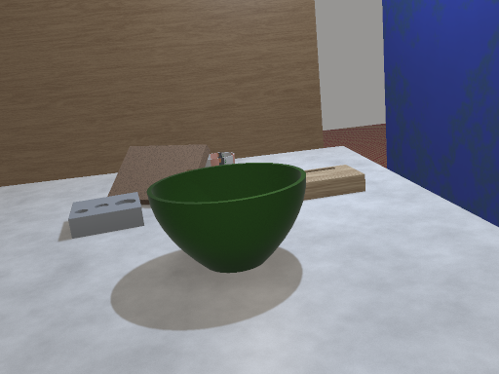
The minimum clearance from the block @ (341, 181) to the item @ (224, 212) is 149 mm.
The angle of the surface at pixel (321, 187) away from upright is 0°.
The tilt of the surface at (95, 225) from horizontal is 90°.
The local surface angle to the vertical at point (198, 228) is 17°.
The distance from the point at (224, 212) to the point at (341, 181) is 344 mm.
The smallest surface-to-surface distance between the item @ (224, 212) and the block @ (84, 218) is 131 mm.
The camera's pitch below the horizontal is 14°.
